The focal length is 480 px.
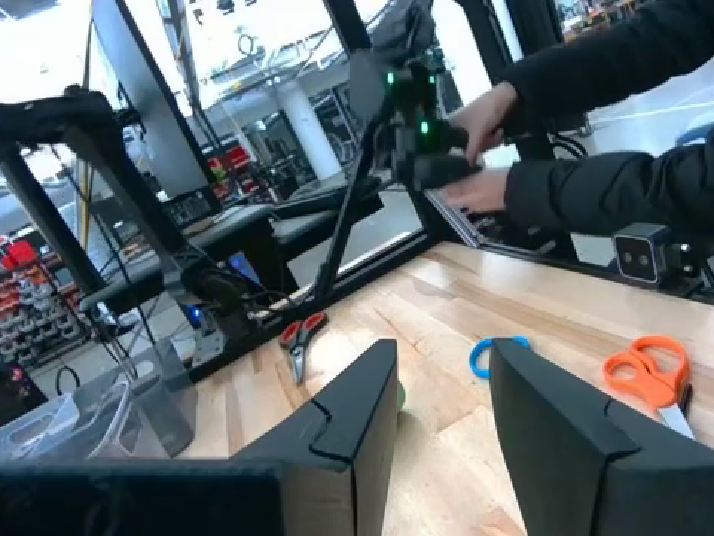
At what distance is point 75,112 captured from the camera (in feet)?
2.062

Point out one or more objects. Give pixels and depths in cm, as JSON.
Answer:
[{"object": "table", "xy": [561, 320], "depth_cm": 42.3}]

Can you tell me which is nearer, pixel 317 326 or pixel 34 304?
pixel 317 326

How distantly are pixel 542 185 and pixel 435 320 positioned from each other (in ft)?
0.615

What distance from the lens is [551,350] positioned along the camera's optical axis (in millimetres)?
391

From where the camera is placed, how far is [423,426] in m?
0.382

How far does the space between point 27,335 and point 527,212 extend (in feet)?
16.695

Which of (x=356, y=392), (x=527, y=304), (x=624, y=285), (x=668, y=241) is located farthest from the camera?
(x=527, y=304)

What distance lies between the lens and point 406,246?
31.05 inches

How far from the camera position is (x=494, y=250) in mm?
651

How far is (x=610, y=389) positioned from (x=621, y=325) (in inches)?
3.11

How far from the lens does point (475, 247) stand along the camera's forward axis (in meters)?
0.697

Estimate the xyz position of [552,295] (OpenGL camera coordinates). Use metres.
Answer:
(0.197, -0.028, -0.469)

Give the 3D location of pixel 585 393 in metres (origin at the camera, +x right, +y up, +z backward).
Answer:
(0.036, -0.020, -0.073)

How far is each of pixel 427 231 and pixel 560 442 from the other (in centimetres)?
72.6

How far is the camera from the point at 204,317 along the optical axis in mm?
759

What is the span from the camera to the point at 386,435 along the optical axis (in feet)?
0.276

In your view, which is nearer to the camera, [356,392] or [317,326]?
[356,392]
